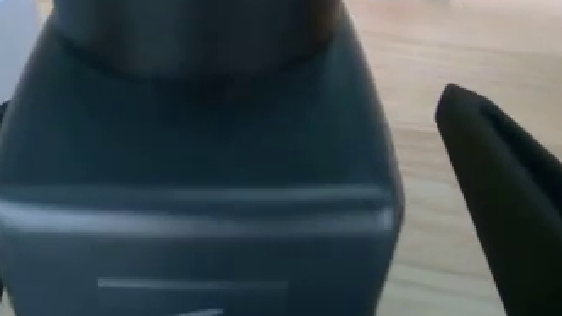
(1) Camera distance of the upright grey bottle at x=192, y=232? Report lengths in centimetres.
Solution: That's 4.8 cm.
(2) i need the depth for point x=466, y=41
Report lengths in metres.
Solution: The camera is 0.263 m from point x=466, y=41.
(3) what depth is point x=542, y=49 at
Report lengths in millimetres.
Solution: About 259 mm.
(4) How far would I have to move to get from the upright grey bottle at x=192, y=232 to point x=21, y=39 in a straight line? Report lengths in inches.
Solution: It comes to 5.1 in.
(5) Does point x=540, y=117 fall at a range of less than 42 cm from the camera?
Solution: Yes
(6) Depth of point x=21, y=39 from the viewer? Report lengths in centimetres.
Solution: Looks like 15.1 cm.
